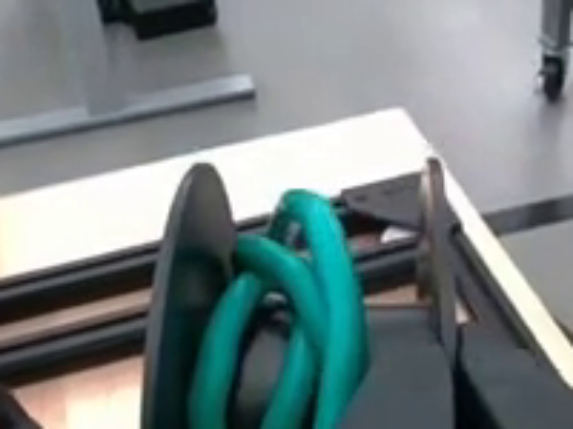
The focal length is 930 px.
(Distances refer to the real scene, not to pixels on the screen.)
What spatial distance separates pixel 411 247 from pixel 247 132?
1.616m

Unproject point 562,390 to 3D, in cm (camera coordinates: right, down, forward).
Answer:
(2.5, 1.6, 8.4)

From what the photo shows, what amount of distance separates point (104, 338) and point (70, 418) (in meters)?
0.048

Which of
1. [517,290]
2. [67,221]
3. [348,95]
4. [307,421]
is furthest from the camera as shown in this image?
[348,95]

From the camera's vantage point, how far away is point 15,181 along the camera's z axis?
2.069 metres

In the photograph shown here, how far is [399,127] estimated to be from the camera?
0.689 metres

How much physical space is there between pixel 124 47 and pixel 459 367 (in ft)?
8.323

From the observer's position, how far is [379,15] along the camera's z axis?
256.4cm

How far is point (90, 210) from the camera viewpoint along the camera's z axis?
2.123 feet

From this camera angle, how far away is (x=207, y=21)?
2.605 metres

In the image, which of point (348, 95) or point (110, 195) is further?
point (348, 95)

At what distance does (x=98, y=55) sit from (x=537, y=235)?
3.473 ft

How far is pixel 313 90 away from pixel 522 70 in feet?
1.704

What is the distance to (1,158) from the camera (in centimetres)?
214.9

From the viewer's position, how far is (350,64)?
7.727 ft

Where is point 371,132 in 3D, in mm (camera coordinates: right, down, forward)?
(64, -61, 689)

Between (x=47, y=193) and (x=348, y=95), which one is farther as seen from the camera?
(x=348, y=95)

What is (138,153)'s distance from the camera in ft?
6.965

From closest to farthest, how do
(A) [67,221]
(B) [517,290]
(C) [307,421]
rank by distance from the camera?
(C) [307,421] < (B) [517,290] < (A) [67,221]

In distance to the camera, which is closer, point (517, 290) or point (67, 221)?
point (517, 290)

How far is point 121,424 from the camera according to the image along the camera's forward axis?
1.638 ft

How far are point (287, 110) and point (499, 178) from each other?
1.803 ft

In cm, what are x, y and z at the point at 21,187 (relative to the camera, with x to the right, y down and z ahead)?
(-56.7, -5.9, 204.7)
